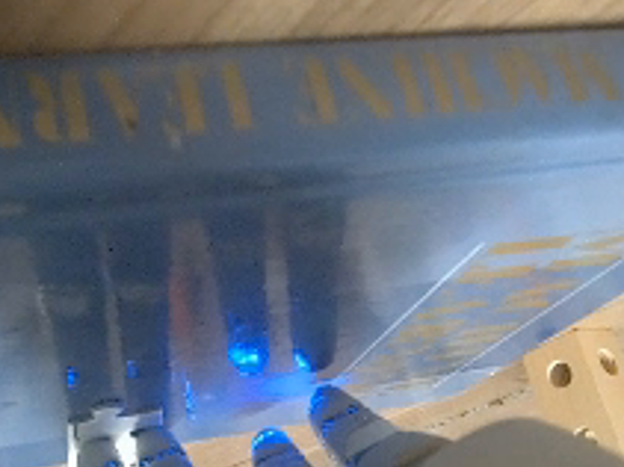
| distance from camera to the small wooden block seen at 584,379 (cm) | 31.1 |
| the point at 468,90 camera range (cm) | 11.9 |
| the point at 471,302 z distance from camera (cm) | 17.2 |
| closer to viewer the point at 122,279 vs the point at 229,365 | point at 122,279 |
